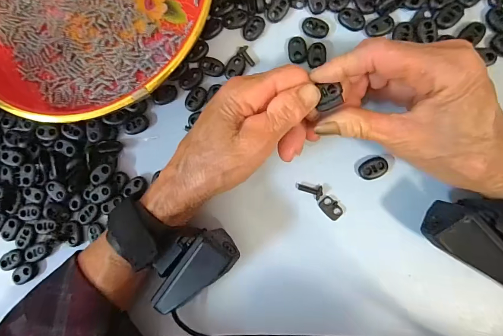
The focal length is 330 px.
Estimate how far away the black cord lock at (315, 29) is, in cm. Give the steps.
Edge pixels: (301, 27), (329, 27)
Actual span: about 2.3 cm
Span in pixels = 329 - 301 = 28 px
Distance = focal length * actual span / span in pixels = 330 * 2.3 / 28 = 27.1 cm
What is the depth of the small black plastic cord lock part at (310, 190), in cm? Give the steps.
Edge pixels: (297, 183), (321, 197)
Actual span: about 2.2 cm
Span in pixels = sqrt((321 - 297)^2 + (197 - 183)^2) = 28 px
Distance = focal length * actual span / span in pixels = 330 * 2.2 / 28 = 25.9 cm
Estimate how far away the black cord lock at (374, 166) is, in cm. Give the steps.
Edge pixels: (356, 168), (388, 168)
Actual span: about 2.5 cm
Span in pixels = 388 - 356 = 32 px
Distance = focal length * actual span / span in pixels = 330 * 2.5 / 32 = 25.8 cm
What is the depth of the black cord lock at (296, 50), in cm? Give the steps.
Edge pixels: (297, 36), (297, 64)
Actual span: about 2.3 cm
Span in pixels = 64 - 36 = 28 px
Distance = focal length * actual span / span in pixels = 330 * 2.3 / 28 = 27.1 cm
